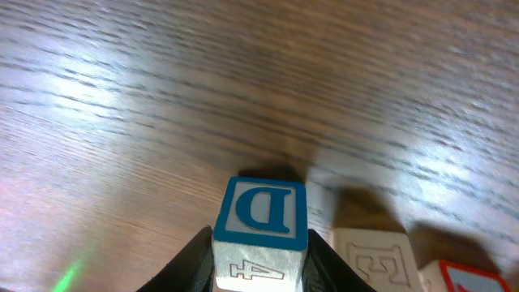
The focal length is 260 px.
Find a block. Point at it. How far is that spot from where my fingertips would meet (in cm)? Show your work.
Where the fingertips would meet: pixel (256, 241), depth ~ 9.5 cm
Block: pixel (260, 238), depth ~ 8.0 cm
Ahead = object depth - fingertip depth = 8.0 - 9.5 = -1.5 cm
Right of the fingertips ~ 0.1 cm
Down from the fingertips ~ -0.6 cm
Total distance = sqrt(ahead**2 + right**2 + down**2) = sqrt((-1.5)**2 + 0.1**2 + (-0.6)**2) = 1.6 cm
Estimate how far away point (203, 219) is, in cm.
12.8
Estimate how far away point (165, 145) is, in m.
0.102
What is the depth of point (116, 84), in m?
0.089
